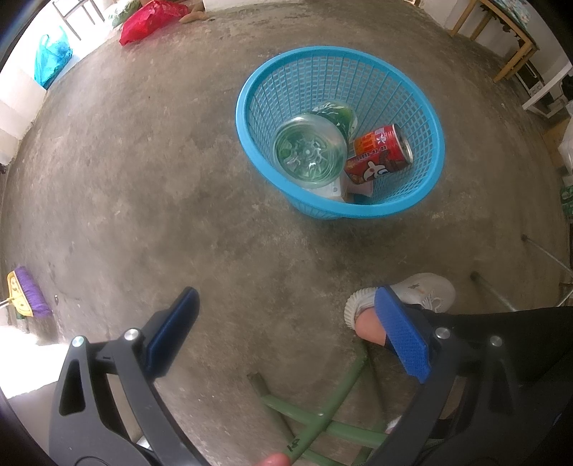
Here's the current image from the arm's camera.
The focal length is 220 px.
depth of the spot at pixel (271, 191) = 41.5cm
depth of the spot at pixel (338, 70) = 26.2cm
depth of the spot at pixel (271, 151) = 20.4cm
